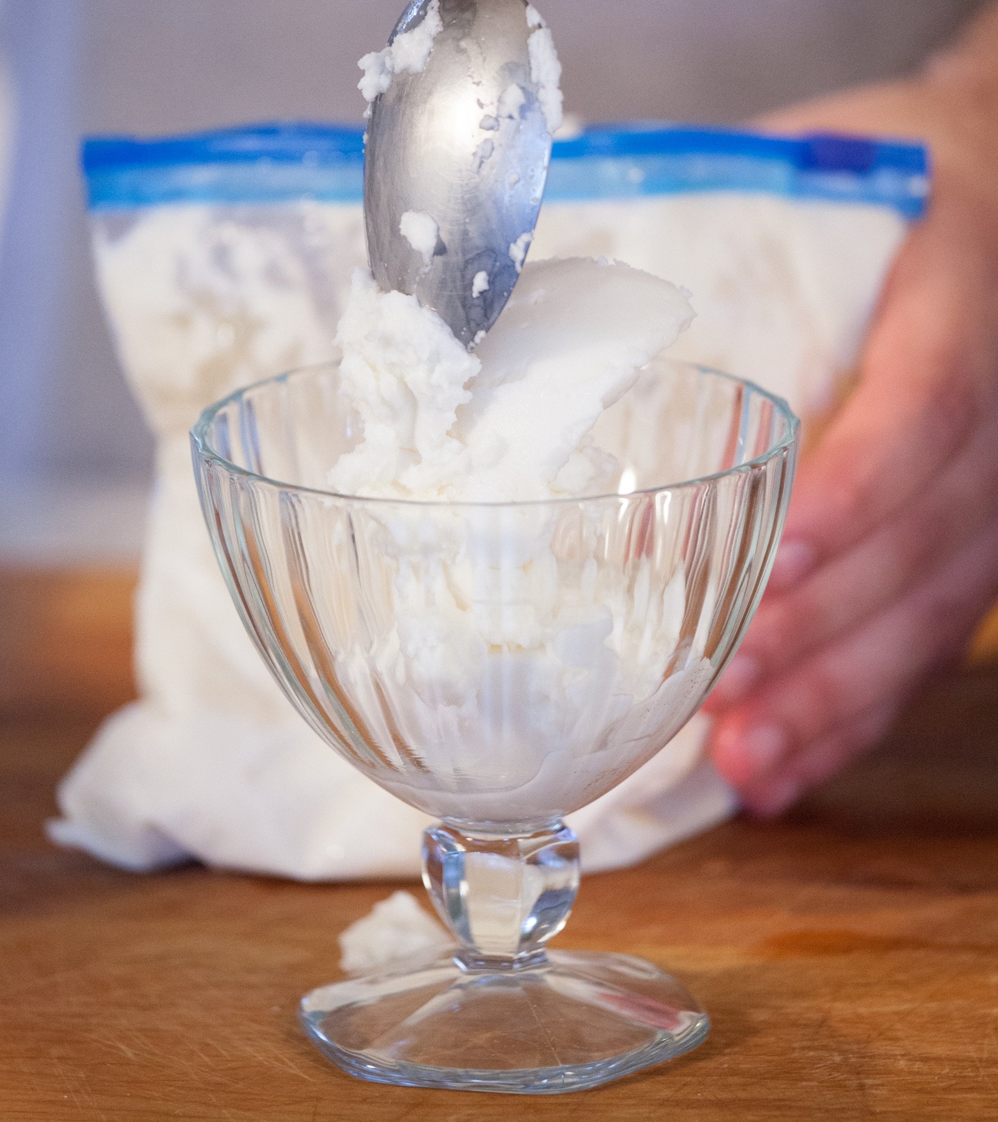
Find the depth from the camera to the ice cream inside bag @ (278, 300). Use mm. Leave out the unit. 461
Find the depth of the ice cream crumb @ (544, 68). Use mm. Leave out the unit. 335
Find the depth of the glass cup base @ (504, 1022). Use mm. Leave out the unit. 363
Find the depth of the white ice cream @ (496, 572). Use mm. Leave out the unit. 329
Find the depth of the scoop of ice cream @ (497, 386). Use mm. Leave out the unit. 346
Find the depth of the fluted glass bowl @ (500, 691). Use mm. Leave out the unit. 335
